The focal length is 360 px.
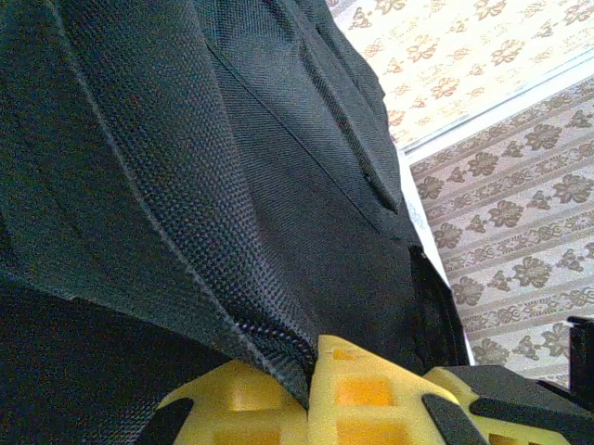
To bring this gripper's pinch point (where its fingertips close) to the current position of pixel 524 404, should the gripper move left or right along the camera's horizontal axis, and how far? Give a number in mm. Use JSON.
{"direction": "right", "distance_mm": 69}

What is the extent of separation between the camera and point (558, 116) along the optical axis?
80.4 cm

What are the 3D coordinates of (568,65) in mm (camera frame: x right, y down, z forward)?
(597, -351, 796)

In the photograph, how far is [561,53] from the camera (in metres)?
0.78

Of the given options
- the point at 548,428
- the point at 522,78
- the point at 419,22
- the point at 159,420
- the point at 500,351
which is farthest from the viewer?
the point at 522,78

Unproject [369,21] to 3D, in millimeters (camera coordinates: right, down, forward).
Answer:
(126, -365, 650)

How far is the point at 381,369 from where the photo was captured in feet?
0.24

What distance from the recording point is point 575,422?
0.11 meters

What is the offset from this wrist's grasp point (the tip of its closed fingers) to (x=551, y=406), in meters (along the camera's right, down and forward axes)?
(0.077, 0.023, 0.018)

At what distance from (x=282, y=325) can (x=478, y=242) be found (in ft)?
2.85

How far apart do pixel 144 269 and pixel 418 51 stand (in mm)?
790

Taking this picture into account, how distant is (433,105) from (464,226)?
0.989 feet

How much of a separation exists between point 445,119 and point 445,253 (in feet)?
1.12

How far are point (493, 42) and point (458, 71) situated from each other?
0.271ft

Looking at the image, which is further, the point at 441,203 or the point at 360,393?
the point at 441,203

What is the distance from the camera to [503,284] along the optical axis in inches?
30.51

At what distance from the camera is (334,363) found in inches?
2.97

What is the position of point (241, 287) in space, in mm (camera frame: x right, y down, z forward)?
(-12, 13, 74)

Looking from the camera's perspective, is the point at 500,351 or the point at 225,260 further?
the point at 500,351

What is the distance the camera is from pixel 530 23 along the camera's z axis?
700 mm

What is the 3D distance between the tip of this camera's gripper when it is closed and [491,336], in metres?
0.81

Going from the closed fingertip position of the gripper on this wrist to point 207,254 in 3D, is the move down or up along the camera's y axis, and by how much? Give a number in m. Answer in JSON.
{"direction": "up", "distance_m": 0.028}

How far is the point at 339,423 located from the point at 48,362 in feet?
0.24

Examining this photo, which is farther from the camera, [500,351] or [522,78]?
[522,78]

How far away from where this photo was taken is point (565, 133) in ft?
2.58

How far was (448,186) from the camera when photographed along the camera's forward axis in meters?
0.92

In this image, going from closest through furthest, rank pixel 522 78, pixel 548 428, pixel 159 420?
pixel 159 420
pixel 548 428
pixel 522 78
